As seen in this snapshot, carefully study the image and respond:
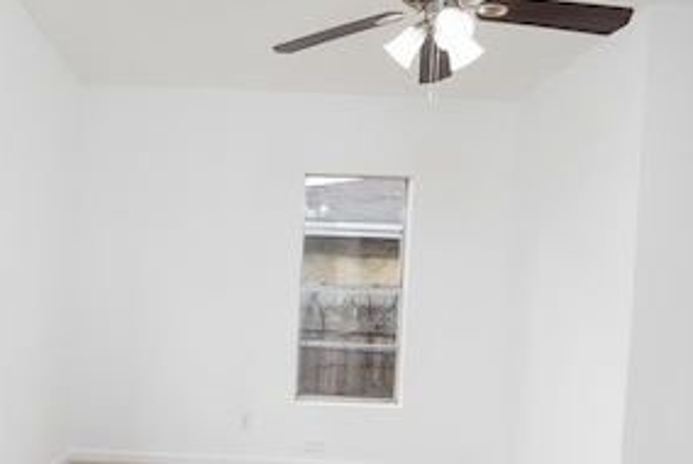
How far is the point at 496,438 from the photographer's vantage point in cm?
468

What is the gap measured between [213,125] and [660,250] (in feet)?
9.60

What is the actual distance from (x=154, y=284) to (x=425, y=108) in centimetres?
238

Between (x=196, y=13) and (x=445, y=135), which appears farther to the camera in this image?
(x=445, y=135)

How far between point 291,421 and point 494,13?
9.96ft

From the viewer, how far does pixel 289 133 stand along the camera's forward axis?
15.4ft

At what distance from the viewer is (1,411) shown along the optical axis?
2.86 meters

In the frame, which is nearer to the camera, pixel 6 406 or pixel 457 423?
pixel 6 406

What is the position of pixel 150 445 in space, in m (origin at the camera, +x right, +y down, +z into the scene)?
(-1.49, 1.61, 4.22)

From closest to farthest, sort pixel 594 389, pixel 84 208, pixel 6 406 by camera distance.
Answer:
pixel 6 406, pixel 594 389, pixel 84 208

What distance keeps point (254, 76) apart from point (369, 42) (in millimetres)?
943

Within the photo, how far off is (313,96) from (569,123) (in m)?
1.71

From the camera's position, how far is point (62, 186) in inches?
158

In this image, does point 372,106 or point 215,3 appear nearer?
point 215,3

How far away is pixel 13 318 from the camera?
3061mm

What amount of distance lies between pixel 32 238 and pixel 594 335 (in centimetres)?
326

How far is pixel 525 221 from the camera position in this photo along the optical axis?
468 centimetres

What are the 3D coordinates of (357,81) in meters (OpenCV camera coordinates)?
(0.01, -0.99, 4.48)

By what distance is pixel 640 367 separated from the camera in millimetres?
3350

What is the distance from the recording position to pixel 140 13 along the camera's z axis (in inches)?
132

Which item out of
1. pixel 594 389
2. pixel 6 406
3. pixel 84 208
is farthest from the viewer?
pixel 84 208

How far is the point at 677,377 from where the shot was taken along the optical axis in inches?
133

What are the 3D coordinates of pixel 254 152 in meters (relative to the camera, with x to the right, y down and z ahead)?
(-0.73, -0.56, 4.63)
